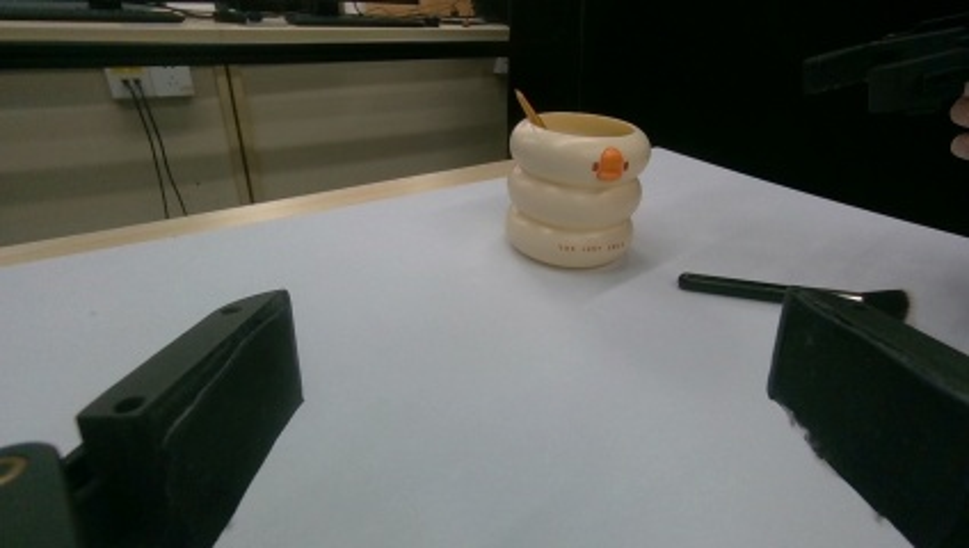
Seen from the camera, the cup lies at a depth of 33.1 cm.
To fit around the cup, the fingers should spread 9.7 cm.
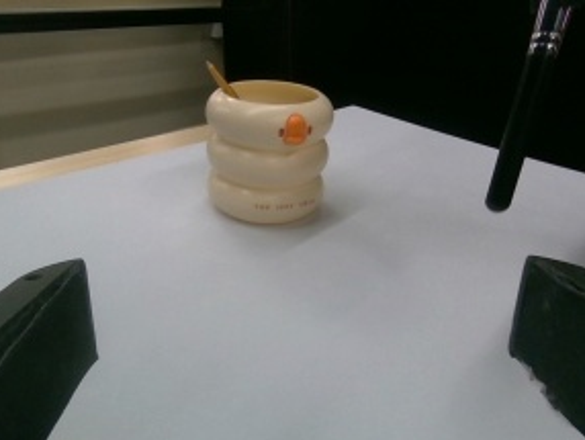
Seen from the camera, the cup lies at a depth of 33.7 cm.
